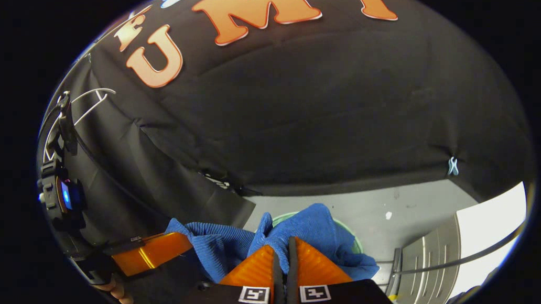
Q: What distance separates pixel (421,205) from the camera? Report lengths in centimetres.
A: 70 cm
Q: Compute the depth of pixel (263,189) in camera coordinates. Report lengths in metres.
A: 1.10 m
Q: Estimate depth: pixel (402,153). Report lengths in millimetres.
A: 697 mm
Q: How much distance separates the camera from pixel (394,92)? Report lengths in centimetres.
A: 48 cm
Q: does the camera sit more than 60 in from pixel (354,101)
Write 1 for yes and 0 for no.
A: 0
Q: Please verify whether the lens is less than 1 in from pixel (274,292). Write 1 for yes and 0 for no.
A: 0
